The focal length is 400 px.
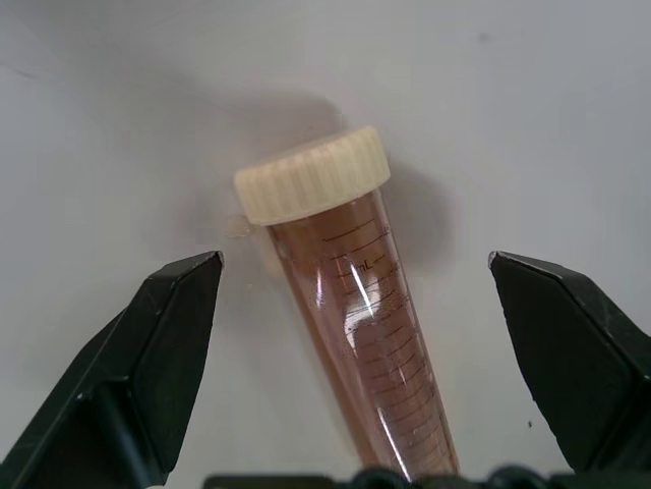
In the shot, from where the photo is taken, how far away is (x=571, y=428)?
0.073m

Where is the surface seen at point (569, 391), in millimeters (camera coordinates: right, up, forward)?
(45, -27, 73)

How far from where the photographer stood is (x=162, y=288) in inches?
2.93

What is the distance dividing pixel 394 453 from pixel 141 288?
3.41 inches

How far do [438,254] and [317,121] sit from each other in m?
0.054

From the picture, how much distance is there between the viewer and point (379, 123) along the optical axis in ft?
0.375

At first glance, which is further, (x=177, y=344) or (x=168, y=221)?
(x=168, y=221)

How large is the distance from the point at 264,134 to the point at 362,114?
28 mm

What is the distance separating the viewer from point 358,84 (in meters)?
0.111

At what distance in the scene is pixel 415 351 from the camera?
11.1cm

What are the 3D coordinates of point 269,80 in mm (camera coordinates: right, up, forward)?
(-15, 44, 107)

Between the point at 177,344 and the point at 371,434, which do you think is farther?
the point at 371,434

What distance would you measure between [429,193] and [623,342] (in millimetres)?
68

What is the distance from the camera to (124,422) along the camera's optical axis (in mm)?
61

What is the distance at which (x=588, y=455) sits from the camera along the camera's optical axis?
2.70 inches

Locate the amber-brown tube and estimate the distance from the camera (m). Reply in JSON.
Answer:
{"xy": [358, 339], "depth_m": 0.104}

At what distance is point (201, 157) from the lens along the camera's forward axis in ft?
0.355

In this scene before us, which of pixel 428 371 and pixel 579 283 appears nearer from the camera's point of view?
pixel 579 283
